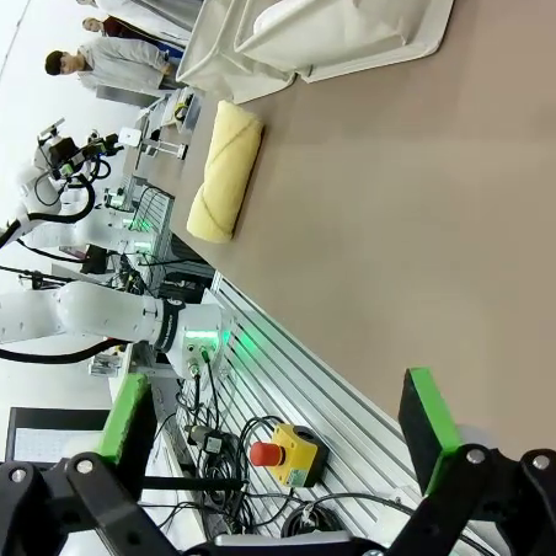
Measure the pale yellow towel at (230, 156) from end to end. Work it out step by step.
True size ~ 22.0 cm
Endpoints: (208, 241), (243, 108)
Apparent size = sqrt((243 - 208)**2 + (241 - 108)**2) = 138 px
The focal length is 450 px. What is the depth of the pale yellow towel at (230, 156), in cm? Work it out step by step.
Distance from the camera = focal length * true size / apparent size = 450 * 22.0 / 138 = 71.7 cm
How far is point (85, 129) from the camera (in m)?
4.76
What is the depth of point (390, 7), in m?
0.35
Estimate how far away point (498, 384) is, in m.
0.27
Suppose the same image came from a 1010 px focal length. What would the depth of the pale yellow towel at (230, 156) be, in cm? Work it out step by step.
Distance from the camera = focal length * true size / apparent size = 1010 * 22.0 / 138 = 161.0 cm
